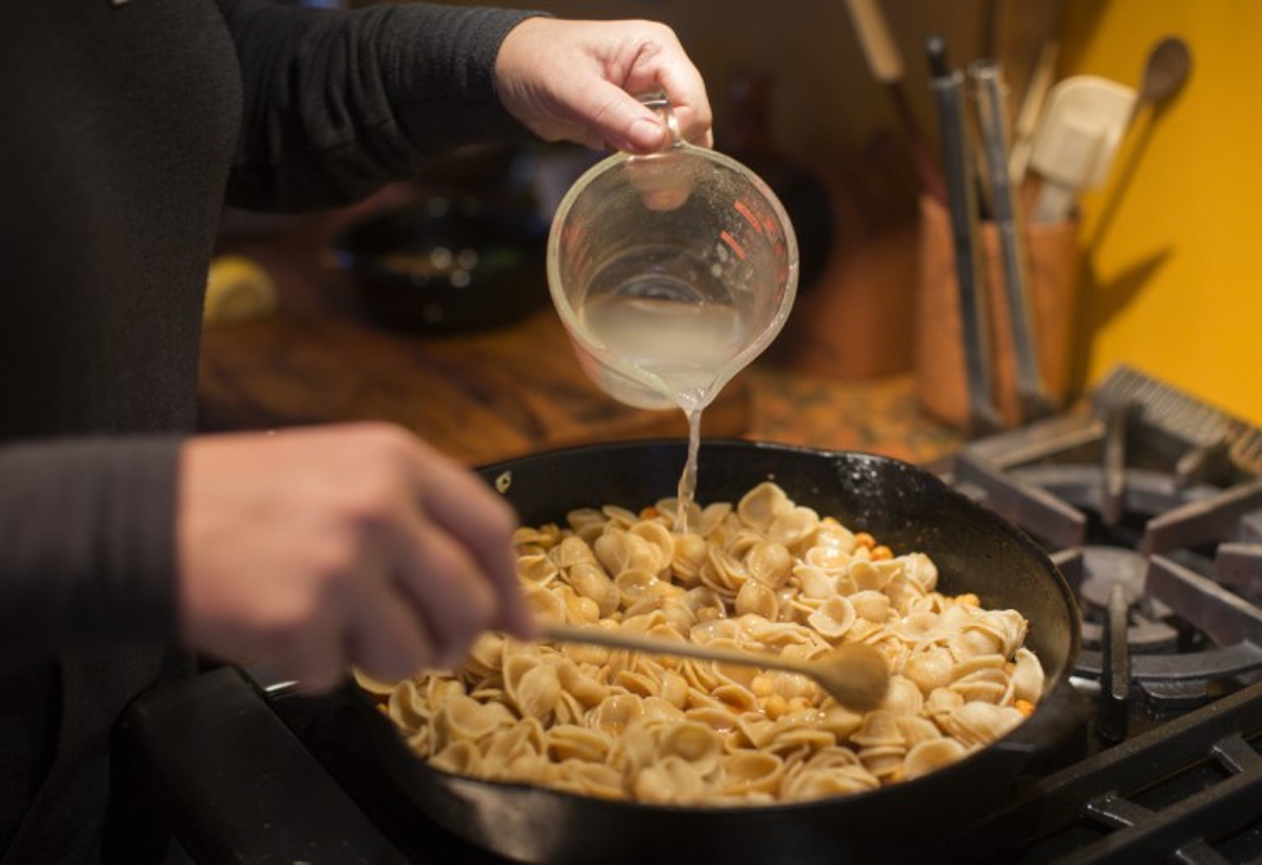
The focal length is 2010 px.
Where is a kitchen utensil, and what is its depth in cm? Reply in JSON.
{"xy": [966, 238], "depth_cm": 127.0}
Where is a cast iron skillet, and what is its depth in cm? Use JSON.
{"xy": [783, 825], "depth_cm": 75.2}
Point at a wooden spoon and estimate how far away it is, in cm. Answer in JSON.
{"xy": [832, 668], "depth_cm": 83.1}
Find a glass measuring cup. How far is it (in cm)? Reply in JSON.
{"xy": [672, 273], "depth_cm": 99.2}
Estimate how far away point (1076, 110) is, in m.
1.282
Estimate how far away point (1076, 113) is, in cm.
128.2
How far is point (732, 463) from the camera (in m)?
1.010
